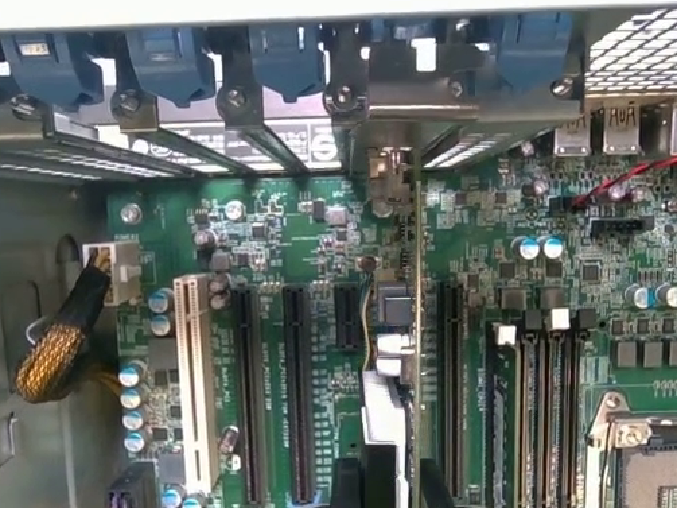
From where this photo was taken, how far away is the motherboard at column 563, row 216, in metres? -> 0.208
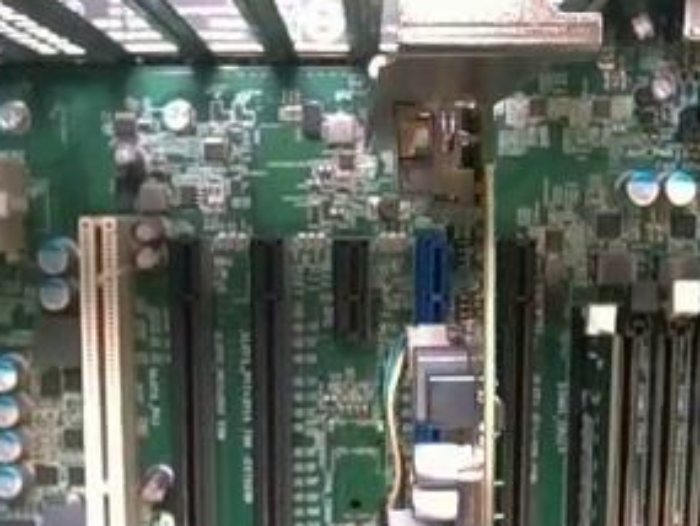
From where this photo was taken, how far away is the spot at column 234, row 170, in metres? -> 0.245
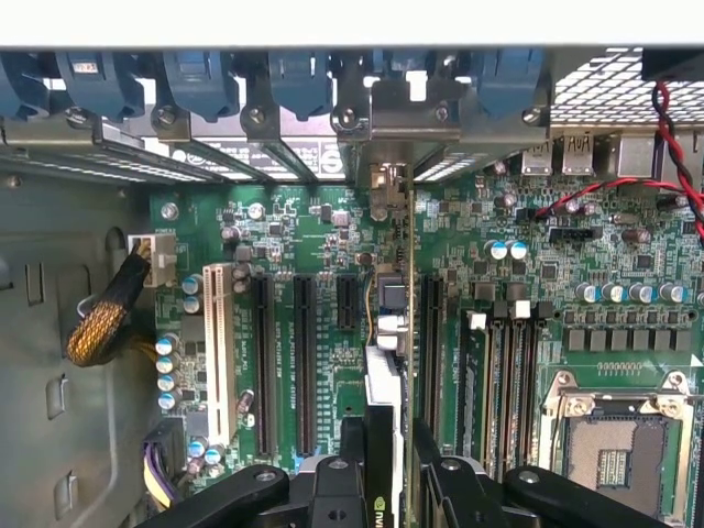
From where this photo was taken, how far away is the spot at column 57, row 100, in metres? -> 0.093
